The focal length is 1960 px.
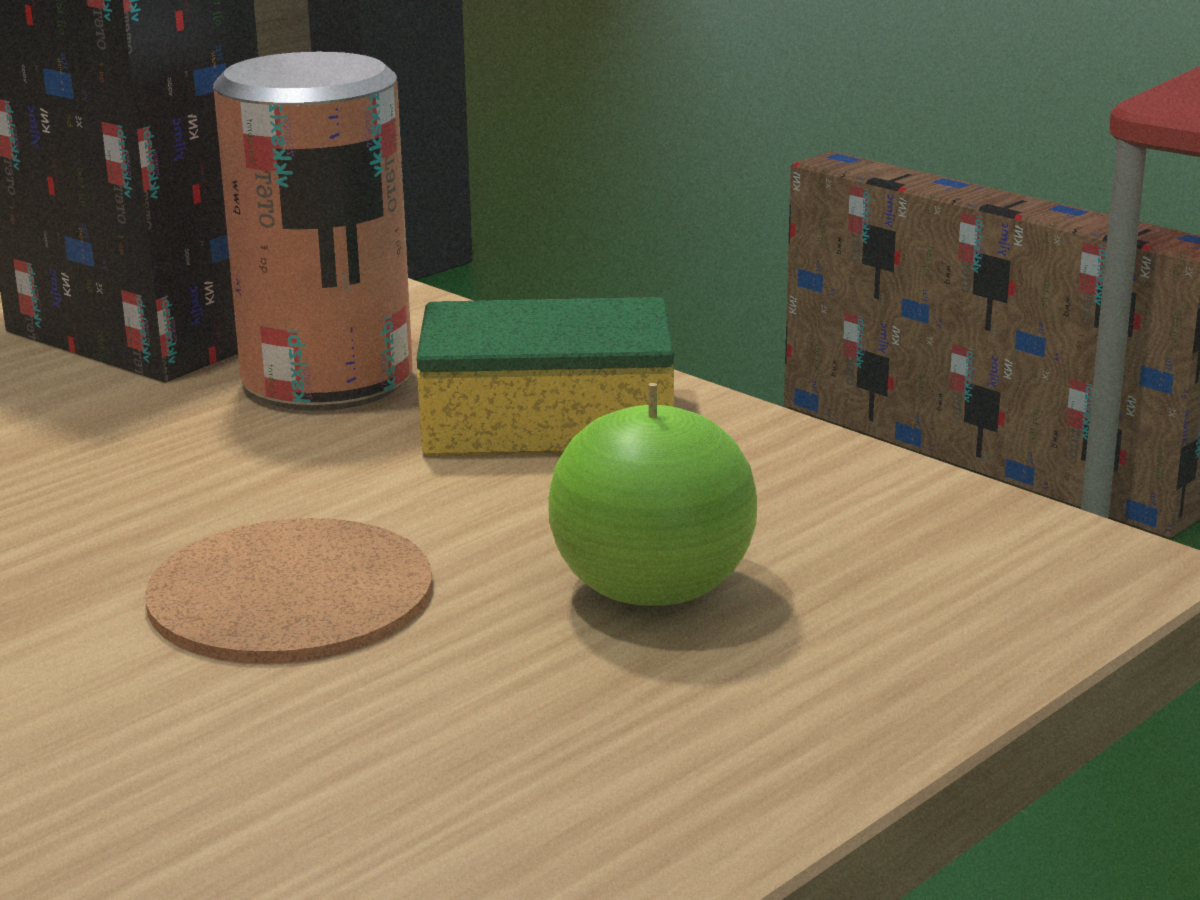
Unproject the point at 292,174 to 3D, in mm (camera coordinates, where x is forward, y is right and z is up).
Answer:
(694, -109, 97)

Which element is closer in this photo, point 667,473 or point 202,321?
point 667,473

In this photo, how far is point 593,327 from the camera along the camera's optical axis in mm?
703

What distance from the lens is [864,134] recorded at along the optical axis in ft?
11.587

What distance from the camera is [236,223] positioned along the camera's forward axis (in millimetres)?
714

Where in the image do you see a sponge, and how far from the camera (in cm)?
[536,370], 68.3 cm

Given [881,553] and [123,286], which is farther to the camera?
[123,286]

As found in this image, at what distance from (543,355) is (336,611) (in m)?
0.139

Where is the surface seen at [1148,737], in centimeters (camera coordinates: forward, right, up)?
(169.8, 47.4, -24.8)

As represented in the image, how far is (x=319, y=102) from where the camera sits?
685 mm

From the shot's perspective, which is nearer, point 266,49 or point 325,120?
point 325,120

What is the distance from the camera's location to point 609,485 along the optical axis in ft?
1.846

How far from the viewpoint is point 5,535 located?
64.2cm

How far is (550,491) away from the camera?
58.5 centimetres

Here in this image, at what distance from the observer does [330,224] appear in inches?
27.68

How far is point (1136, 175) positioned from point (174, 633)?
1.457m

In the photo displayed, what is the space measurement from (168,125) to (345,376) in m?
0.115

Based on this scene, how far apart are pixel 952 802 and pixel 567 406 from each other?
9.08 inches
